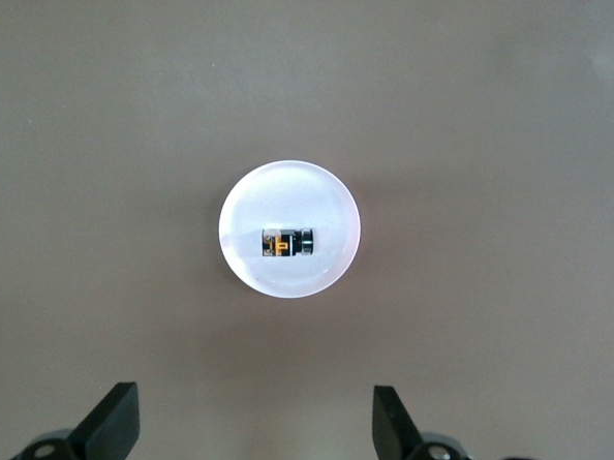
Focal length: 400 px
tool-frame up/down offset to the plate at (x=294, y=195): 8.8 cm up
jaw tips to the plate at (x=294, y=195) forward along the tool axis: 37.4 cm
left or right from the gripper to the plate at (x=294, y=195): right
